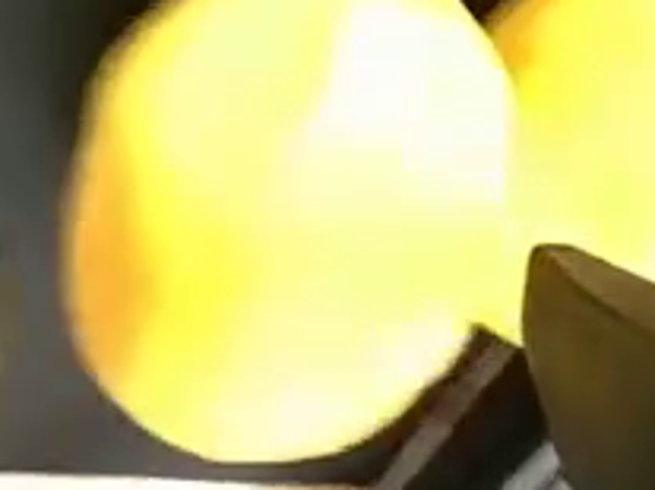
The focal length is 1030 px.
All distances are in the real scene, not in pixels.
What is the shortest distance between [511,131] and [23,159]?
0.070 metres

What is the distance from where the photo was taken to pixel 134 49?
0.391 feet

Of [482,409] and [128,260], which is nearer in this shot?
[128,260]

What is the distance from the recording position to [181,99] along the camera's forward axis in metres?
0.113

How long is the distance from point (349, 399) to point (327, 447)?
11mm

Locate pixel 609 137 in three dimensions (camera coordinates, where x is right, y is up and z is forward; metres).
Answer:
(0.035, 0.014, 0.132)

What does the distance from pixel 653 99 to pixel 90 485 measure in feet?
0.446

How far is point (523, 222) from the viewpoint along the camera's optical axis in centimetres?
13.6

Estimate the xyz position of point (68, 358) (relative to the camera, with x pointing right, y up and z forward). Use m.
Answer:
(-0.047, -0.020, 0.182)

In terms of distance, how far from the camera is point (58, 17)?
0.132 m

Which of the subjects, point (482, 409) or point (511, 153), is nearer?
point (511, 153)

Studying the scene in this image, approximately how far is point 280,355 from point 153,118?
0.032 metres

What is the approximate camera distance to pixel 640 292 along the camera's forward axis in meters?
0.097

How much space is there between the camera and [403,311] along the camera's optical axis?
12.5 centimetres

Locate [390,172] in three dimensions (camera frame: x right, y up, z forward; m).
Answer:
(0.007, 0.008, 0.115)

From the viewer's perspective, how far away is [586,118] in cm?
13.3

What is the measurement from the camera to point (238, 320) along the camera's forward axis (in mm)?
118

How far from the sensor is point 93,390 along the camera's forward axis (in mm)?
190

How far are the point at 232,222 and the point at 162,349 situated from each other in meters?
0.020

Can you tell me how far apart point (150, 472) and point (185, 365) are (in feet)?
0.322

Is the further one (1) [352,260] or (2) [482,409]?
(2) [482,409]
